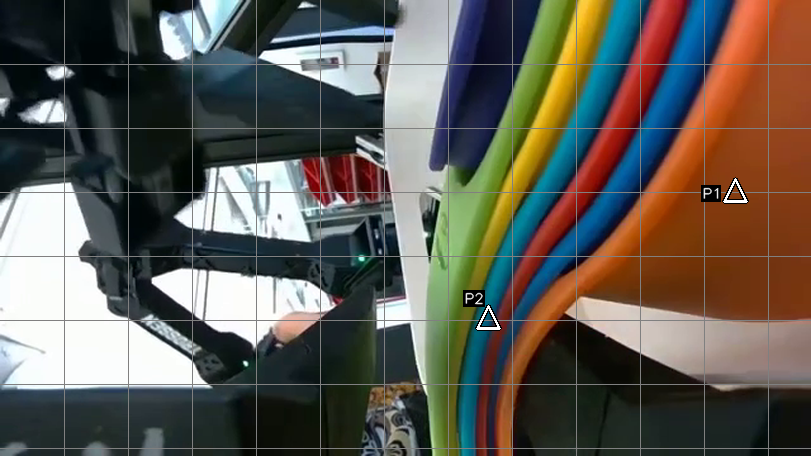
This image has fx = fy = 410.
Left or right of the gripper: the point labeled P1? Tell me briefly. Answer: right
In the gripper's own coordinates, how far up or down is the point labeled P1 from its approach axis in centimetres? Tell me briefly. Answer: Go 3.9 centimeters up.
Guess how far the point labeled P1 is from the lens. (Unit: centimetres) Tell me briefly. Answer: Close to 6.3 centimeters.
